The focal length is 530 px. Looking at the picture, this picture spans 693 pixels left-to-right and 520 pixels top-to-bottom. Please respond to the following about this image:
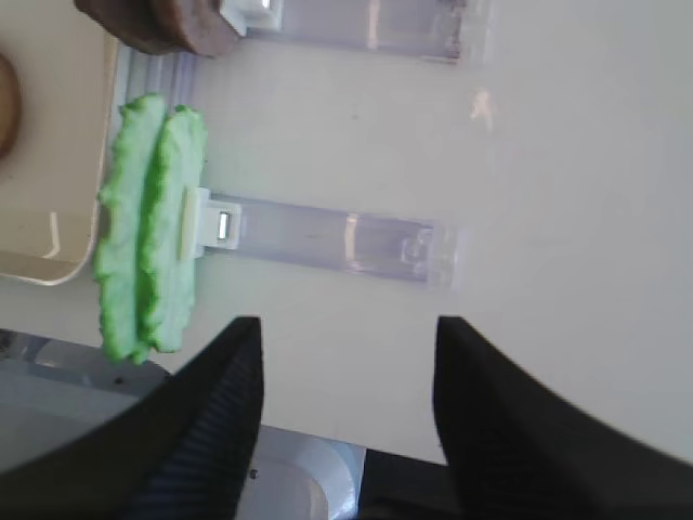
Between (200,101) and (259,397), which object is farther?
(200,101)

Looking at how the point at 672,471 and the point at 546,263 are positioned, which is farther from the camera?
the point at 546,263

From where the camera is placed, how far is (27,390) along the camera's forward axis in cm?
60.0

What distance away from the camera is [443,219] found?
29.6 centimetres

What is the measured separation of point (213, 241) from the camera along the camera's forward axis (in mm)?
272

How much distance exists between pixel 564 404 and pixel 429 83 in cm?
24.1

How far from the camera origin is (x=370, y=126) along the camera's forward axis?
299 millimetres

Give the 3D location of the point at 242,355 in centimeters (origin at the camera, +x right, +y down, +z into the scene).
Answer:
(-2.0, 2.1, 10.0)

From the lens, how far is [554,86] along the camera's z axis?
28.7 centimetres

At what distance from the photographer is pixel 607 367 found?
28.8 cm

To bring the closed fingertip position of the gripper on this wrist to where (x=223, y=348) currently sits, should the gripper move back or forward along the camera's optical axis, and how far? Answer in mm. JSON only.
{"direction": "back", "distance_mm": 19}

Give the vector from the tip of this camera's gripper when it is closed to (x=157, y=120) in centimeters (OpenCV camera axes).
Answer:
(-8.1, -8.4, 10.4)

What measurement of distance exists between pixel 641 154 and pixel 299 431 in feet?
0.80

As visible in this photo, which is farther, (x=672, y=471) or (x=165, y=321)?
(x=165, y=321)

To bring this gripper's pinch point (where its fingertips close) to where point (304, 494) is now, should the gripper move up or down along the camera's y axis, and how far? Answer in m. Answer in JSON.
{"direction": "down", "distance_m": 0.223}

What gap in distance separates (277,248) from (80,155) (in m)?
0.13

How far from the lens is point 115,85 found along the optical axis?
300mm

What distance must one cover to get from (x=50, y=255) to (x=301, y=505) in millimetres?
365

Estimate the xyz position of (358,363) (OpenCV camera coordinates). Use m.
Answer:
(0.005, 0.069, 0.304)

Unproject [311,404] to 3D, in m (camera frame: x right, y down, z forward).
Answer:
(-0.022, 0.094, 0.308)

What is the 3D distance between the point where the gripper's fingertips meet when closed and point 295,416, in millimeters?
204

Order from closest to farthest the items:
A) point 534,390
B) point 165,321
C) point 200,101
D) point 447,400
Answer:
1. point 534,390
2. point 447,400
3. point 165,321
4. point 200,101

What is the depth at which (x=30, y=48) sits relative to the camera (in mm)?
318

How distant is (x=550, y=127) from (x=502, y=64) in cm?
4.3

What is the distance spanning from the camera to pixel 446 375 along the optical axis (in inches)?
4.26

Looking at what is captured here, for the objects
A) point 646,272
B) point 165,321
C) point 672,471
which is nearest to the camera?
point 672,471
